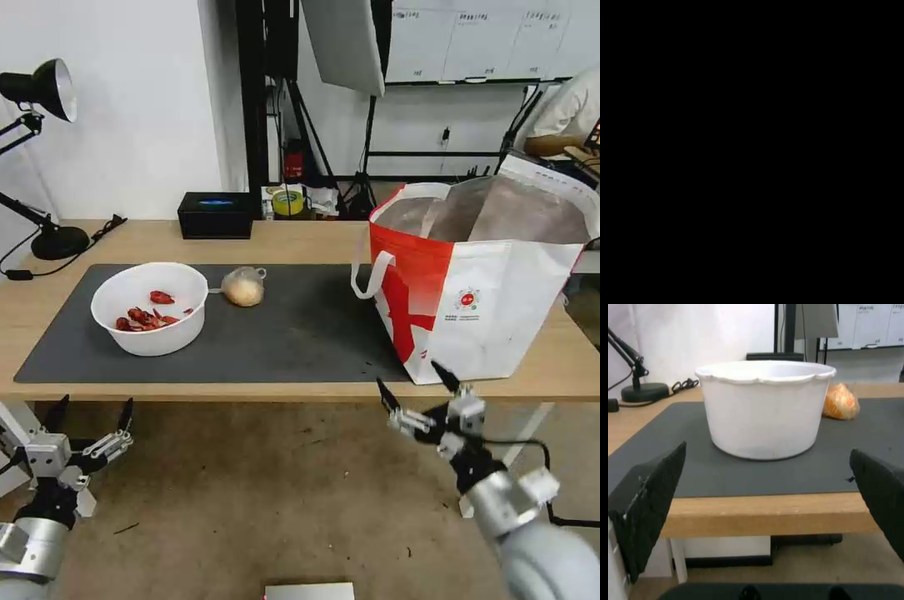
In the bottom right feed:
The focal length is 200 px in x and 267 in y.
Question: How far off is the surface at (x=693, y=547) from whoever took this picture?
Answer: Roughly 1130 millimeters

Question: Range to the white round bowl @ (x=765, y=409)?
Answer: Roughly 272 millimeters

Question: Of the surface at (x=784, y=552) and the surface at (x=863, y=319), which has the smaller depth?
Answer: The surface at (x=784, y=552)

Question: Checking: how far is the surface at (x=716, y=349) from my camera right now?
Answer: Roughly 810 millimeters

